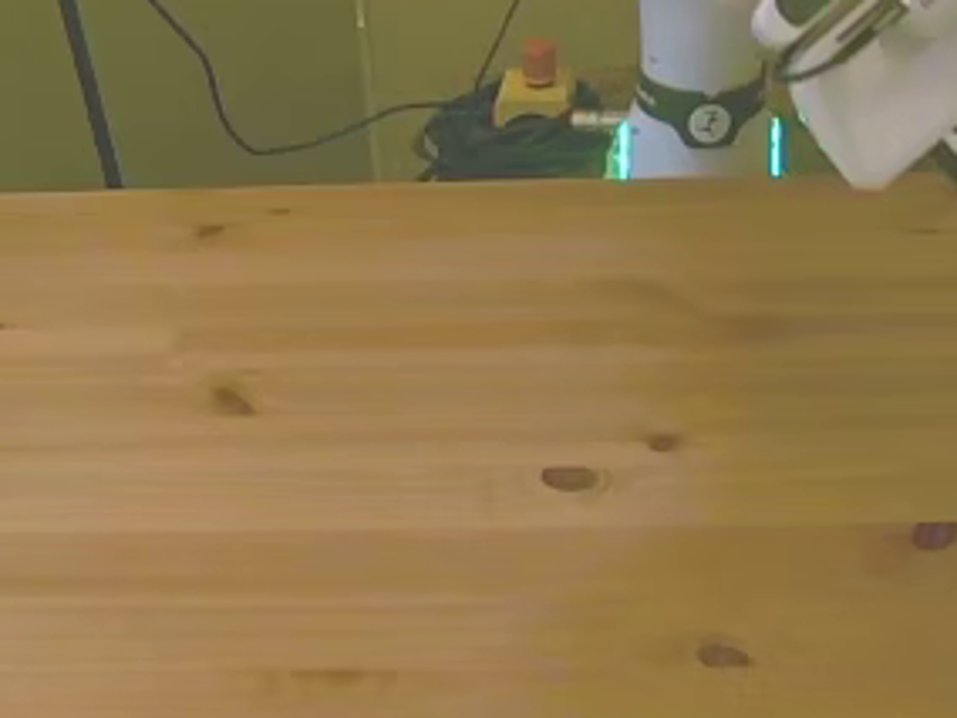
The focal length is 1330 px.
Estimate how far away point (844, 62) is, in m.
0.62
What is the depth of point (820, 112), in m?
0.62
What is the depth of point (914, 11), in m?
0.61
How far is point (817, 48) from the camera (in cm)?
60.8
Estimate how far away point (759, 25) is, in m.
0.61
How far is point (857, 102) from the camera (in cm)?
61.8
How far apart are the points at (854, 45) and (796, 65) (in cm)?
2.8
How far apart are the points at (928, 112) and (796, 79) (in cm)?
6.2
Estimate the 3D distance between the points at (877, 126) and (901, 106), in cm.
1.4
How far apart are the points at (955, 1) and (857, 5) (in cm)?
4.6
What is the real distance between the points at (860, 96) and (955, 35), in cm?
4.9
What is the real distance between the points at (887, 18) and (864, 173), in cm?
7.1
